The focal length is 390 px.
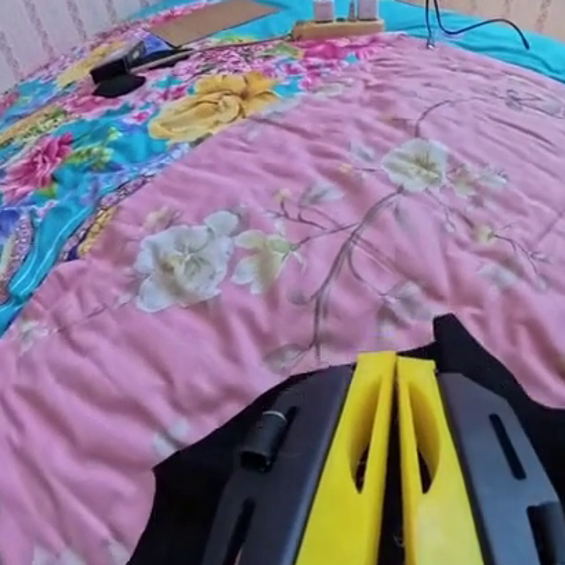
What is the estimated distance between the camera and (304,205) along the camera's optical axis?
38.8cm

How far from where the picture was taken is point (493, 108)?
1.524 feet

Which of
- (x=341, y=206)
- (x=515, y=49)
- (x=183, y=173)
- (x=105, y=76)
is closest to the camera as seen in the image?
(x=341, y=206)

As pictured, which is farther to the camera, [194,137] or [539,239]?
[194,137]

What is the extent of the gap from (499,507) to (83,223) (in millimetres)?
543

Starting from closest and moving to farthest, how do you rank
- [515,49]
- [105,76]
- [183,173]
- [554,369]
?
[554,369]
[183,173]
[515,49]
[105,76]

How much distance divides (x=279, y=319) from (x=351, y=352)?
65 millimetres

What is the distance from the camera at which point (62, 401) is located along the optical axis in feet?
1.020

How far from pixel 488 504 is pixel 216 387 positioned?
25.7cm

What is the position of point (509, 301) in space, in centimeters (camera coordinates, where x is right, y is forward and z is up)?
(18.4, 28.1, -1.1)

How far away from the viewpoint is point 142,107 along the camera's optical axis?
64.5cm

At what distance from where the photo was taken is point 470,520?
0.190ft

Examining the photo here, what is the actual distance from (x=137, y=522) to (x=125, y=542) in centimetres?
1.9

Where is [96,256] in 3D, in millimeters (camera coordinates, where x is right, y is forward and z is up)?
(-212, 431, 34)

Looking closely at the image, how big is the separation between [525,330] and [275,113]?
43.7 cm

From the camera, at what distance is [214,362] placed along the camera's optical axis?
30.8cm

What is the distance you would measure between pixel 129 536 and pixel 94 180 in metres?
0.458

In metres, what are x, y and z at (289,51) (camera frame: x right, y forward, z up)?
(-0.012, 0.698, 0.441)

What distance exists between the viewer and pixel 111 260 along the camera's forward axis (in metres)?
0.408

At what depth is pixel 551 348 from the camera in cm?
24.5

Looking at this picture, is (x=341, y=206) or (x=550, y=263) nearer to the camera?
(x=550, y=263)

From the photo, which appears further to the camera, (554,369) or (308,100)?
(308,100)

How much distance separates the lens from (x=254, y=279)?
1.120 ft
